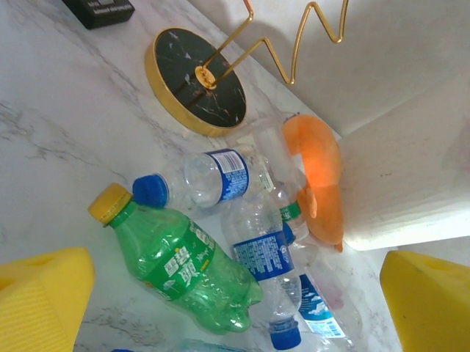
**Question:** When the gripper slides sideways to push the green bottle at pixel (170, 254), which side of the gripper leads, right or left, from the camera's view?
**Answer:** left

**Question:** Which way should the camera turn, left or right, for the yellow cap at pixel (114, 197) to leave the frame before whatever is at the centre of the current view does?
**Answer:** right

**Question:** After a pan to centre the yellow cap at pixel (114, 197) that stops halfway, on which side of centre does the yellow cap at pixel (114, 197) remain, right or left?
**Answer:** left

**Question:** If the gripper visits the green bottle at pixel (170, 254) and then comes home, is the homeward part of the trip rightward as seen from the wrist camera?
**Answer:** yes

